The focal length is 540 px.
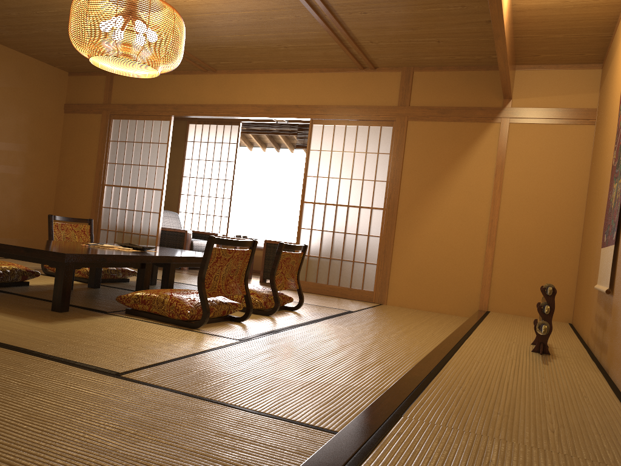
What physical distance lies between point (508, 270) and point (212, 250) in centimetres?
325

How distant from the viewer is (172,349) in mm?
2525

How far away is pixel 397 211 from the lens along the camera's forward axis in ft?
18.5

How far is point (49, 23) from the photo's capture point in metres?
5.56

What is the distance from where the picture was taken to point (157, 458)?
1.34 meters

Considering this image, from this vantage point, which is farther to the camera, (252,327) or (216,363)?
(252,327)

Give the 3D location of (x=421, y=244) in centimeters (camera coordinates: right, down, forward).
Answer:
(114, 1, 552)

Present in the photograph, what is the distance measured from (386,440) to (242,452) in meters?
0.38

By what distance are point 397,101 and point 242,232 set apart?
10.0 meters

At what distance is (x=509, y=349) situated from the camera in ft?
10.1

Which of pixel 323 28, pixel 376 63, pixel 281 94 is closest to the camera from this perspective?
pixel 323 28

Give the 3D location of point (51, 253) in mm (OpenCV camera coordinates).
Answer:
(-1453, 57, 3020)

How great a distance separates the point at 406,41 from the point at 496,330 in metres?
2.76

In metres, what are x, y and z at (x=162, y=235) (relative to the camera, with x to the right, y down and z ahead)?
(-1.98, -0.12, 7.17)

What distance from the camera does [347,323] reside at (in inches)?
157

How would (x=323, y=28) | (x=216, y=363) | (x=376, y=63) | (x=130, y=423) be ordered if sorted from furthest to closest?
(x=376, y=63) → (x=323, y=28) → (x=216, y=363) → (x=130, y=423)

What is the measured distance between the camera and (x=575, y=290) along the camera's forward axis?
4969 millimetres

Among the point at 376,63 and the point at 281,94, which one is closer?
the point at 376,63

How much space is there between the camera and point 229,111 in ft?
21.1

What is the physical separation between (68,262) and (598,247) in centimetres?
338

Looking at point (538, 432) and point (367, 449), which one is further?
point (538, 432)

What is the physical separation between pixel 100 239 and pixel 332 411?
32.2 feet

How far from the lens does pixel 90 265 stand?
333 cm
